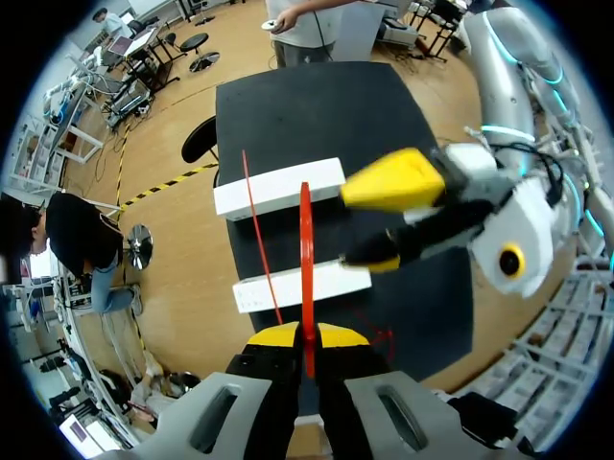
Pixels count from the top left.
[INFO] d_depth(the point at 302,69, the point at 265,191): 15 cm
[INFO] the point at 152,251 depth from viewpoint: 125 cm
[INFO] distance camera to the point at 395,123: 54 cm
